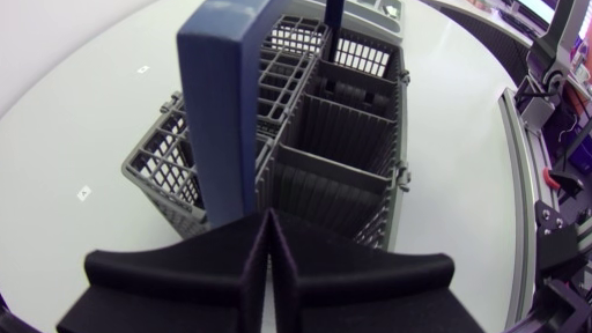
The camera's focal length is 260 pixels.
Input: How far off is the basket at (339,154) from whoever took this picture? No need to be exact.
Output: 23 centimeters.
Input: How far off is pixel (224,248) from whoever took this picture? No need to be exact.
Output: 6 centimeters.
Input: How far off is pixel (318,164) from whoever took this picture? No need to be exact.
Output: 17 centimeters.
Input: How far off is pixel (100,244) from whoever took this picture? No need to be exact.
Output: 20 centimeters.
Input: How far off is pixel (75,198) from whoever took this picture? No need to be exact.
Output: 22 centimeters.
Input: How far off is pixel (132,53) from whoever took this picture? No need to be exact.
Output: 38 centimeters.
